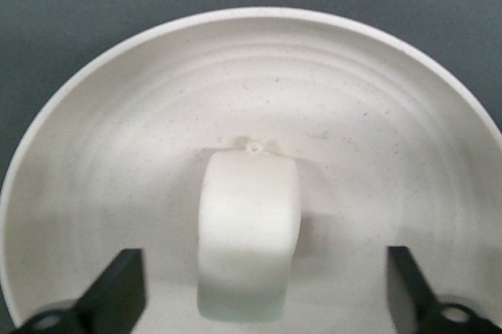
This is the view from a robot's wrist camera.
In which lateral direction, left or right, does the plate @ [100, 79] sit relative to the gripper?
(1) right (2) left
(2) left
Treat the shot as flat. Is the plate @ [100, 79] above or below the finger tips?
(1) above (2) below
(1) above
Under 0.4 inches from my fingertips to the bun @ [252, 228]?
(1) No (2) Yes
(1) No
